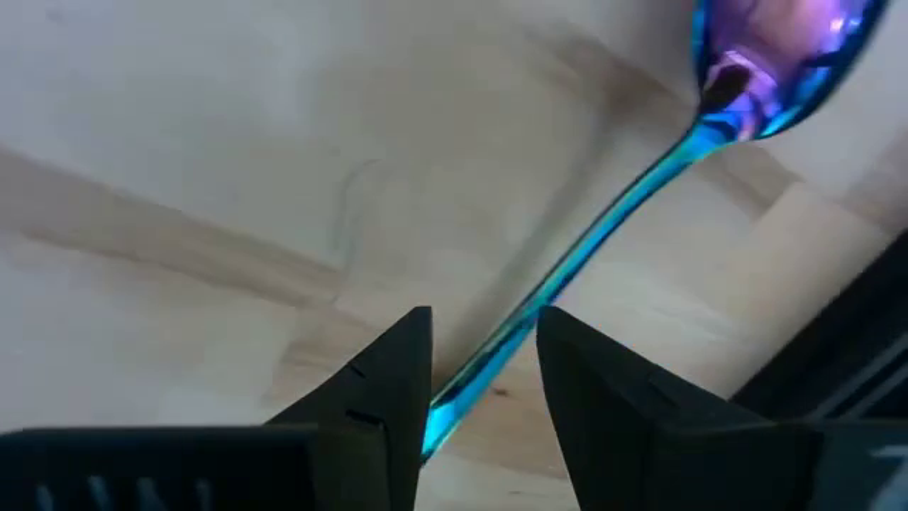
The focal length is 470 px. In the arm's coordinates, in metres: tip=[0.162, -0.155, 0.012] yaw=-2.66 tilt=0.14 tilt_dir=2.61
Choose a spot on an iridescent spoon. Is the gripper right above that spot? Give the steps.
Iridescent spoon: at (776, 47)
Where the gripper would land: (484, 280)
Error right in the image ≈ 0.059 m
Error up in the image ≈ 0.062 m
Image right, in the arm's axes = (cos(yaw), sin(yaw)) = (cos(-2.66), sin(-2.66)) = (-0.886, -0.463)
Image up, in the arm's axes = (-sin(yaw), cos(yaw)) = (0.463, -0.886)
Move = error right × image right + error up × image up = 0.059 × (-0.886, -0.463) + 0.062 × (0.463, -0.886) = (-0.024, -0.082) m
New position = tip + move = (0.162, -0.155) + (-0.024, -0.082) = (0.138, -0.237) m
Length of the move = √((-0.024)² + (-0.082)²) = 0.085 m
Lined up (within 0.02 m)? 0.085 ≥ 0.02, so no
